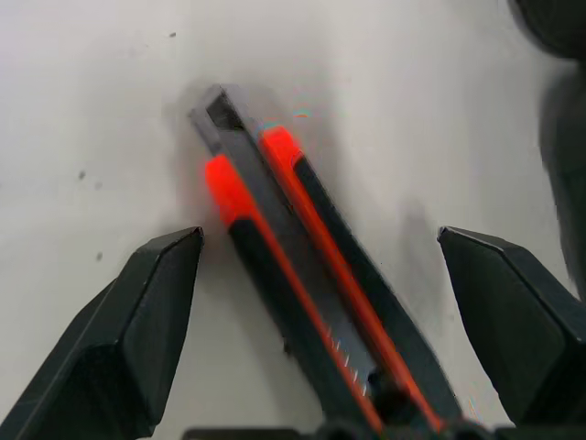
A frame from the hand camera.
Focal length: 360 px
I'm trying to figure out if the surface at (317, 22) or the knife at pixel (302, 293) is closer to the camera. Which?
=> Looks like the knife at pixel (302, 293).
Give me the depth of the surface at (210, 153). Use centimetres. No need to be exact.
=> 11 centimetres from the camera.
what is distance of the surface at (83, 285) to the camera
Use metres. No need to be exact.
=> Somewhere near 0.09 metres.
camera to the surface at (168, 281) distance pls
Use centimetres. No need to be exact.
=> Roughly 8 centimetres.
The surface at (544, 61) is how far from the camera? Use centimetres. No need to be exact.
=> Close to 14 centimetres.
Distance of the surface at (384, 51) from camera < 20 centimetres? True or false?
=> True
